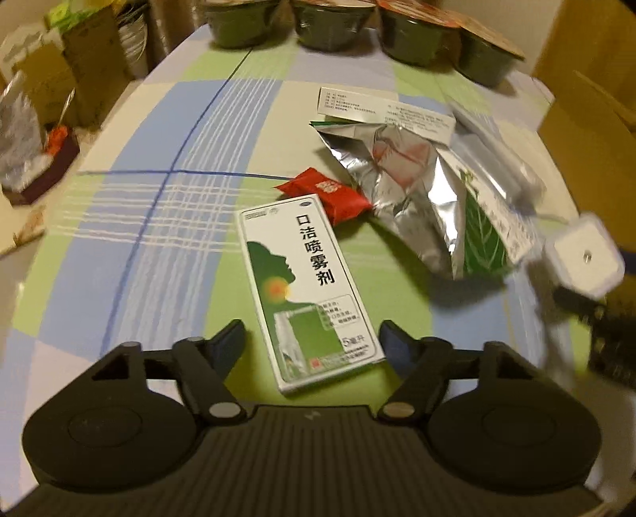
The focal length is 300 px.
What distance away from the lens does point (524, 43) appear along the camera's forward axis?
0.464m

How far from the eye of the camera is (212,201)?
22.6cm

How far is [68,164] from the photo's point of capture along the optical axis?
612 mm

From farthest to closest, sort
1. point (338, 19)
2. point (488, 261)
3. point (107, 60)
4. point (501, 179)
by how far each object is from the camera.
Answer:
1. point (107, 60)
2. point (338, 19)
3. point (501, 179)
4. point (488, 261)

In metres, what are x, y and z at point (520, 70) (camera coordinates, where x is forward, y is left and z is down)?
(0.510, -0.534, -0.472)

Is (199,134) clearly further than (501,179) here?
Yes

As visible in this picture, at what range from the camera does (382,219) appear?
7.64 inches

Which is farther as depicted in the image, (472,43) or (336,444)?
(472,43)

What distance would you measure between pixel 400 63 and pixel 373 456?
0.491m

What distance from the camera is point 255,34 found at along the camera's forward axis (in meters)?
0.360

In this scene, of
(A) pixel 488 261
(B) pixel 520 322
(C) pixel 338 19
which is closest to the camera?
(A) pixel 488 261

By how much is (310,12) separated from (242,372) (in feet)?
1.416

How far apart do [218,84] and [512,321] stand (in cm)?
40.4

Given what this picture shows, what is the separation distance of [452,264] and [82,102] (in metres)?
1.085

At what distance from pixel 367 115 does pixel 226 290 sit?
0.179 m

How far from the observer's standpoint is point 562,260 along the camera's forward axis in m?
0.162

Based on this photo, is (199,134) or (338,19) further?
(338,19)

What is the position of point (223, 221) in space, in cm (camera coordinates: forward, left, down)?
(21.7, 6.8, -2.5)

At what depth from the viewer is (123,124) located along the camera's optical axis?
0.907 feet

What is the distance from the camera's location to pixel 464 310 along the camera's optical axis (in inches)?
7.52

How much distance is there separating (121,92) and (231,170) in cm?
113.0

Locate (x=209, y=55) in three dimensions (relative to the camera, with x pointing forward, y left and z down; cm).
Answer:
(36.4, 16.1, -30.9)

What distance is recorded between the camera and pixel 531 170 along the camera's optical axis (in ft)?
0.724
